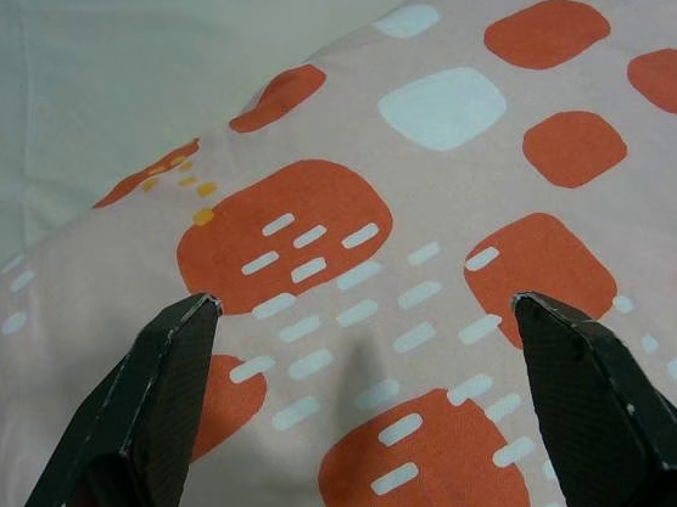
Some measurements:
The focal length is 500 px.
[request] I need to know which is nearer the camera, point <188, 156> or point <442, 281>.
A: point <188, 156>
B: point <442, 281>
[reply] B
[request] I need to know which is nearer the camera, point <107, 226> or point <63, 69>.
A: point <63, 69>
B: point <107, 226>
[reply] B
[request] So how far away from us is point <105, 310> in this picture?
A: 22.0 cm
B: 10.4 cm
[reply] A
[request] Can you tell how far point <56, 394> is from the camera?
A: 2.8 cm
B: 20.6 cm
C: 10.6 cm
D: 5.4 cm
[reply] B
[request] Is distance camera to point <655, 303> smaller than 15 cm?
A: Yes
B: No
[reply] B
